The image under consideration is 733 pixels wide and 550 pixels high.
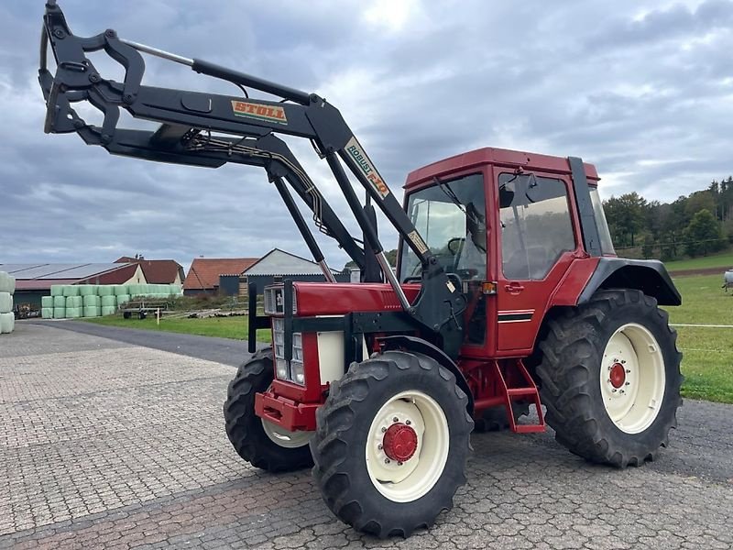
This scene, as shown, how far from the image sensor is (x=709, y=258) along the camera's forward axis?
67.0m

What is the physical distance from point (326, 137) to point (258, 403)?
6.89 feet

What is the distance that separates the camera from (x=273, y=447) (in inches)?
199

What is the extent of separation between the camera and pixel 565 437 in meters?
4.72

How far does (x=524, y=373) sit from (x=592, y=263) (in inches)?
43.2

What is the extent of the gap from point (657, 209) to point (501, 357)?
83714 millimetres

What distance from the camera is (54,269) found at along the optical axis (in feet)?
207

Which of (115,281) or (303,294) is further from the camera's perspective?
(115,281)

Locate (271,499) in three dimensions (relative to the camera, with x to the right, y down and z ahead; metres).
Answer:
(-0.72, 1.71, 4.52)

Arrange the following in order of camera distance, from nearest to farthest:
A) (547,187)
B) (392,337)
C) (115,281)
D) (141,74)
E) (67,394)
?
(141,74)
(392,337)
(547,187)
(67,394)
(115,281)

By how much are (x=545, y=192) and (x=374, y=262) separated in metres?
1.61

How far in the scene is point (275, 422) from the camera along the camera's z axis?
4367 mm

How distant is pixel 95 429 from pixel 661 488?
6.30 meters

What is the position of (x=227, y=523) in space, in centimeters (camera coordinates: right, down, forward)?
(-96, 171, 409)

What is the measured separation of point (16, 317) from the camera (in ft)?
163

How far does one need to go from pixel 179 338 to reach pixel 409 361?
19.0 m

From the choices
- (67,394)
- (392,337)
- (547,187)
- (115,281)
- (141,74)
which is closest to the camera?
(141,74)

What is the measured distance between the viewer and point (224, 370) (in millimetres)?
12273

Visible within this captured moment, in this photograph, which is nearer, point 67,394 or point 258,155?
point 258,155

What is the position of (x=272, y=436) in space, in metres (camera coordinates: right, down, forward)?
(-0.80, 1.38, 5.05)

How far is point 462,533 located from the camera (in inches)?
146

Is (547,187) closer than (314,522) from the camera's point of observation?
No

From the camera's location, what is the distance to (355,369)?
3822 millimetres
